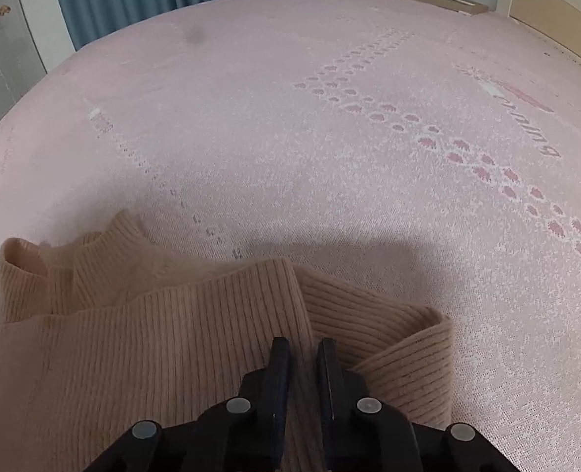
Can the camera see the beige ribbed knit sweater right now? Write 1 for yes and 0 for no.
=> 1
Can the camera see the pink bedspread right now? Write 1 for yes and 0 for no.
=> 1
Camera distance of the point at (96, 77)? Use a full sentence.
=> In this image, the depth of the point at (96, 77) is roughly 0.469 metres.
